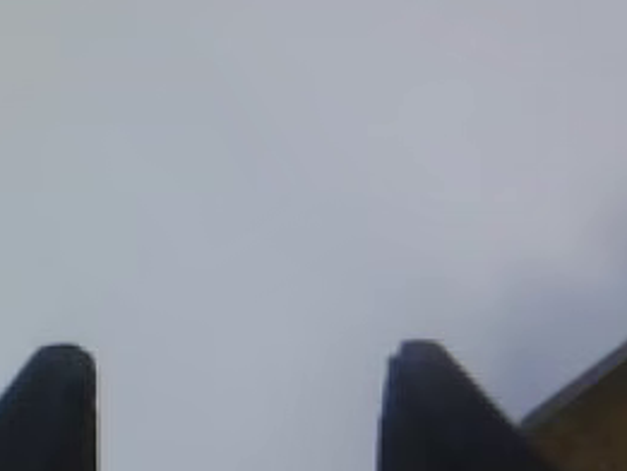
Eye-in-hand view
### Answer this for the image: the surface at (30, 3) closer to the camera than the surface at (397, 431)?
No.

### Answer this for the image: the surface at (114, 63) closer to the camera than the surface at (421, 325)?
No.

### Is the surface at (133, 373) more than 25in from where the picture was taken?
No.

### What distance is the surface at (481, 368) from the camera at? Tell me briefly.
Roughly 15.2in.

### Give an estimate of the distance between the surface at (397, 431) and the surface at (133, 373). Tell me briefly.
11.2in or so.

